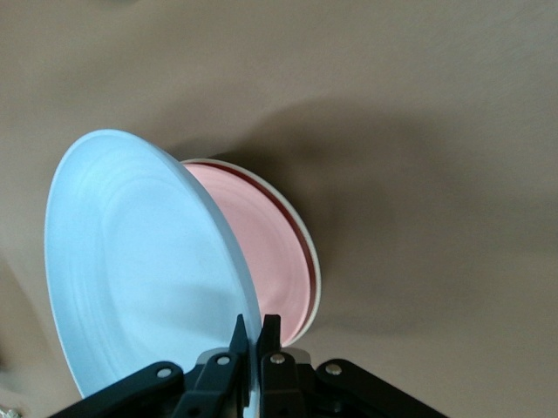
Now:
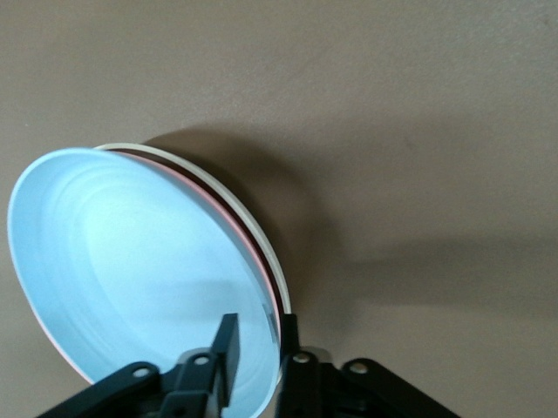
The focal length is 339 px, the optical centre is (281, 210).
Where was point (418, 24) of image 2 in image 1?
[412, 94]
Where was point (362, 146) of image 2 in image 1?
[374, 168]
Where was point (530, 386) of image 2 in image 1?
[479, 329]
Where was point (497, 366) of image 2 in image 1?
[459, 316]
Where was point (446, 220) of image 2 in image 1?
[428, 218]
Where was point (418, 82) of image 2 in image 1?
[412, 129]
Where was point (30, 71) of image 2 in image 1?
[130, 99]
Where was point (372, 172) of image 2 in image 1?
[380, 185]
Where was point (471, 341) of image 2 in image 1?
[442, 300]
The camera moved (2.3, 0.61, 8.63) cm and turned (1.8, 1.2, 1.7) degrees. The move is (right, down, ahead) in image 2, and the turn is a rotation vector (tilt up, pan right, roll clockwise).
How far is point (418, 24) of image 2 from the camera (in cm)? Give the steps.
In image 1: (412, 94)
Lens distortion: small
Without the rotation = (412, 94) rotated by (-1.8, -1.2, -1.7) degrees = (399, 103)
Parallax in y = 103 − 24 = 79 px
Pixels from centre = 103 − 210 = -107 px
Depth = (focal length × move down − pixels from centre × move ahead) / parallax = (339 × 0.61 − (-107) × 8.63) / 79 = (206.79 − (-923.41)) / 79 = 1130.2 / 79 = 14.3 cm
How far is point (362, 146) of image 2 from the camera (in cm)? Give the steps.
In image 1: (374, 168)
Lens distortion: small
Without the rotation = (374, 168) rotated by (-1.8, -1.2, -1.7) degrees = (365, 176)
Parallax in y = 176 − 146 = 30 px
Pixels from centre = 176 − 210 = -34 px
Depth = (focal length × move down − pixels from centre × move ahead) / parallax = (339 × 0.61 − (-34) × 8.63) / 30 = (206.79 − (-293.42)) / 30 = 500.21 / 30 = 16.7 cm
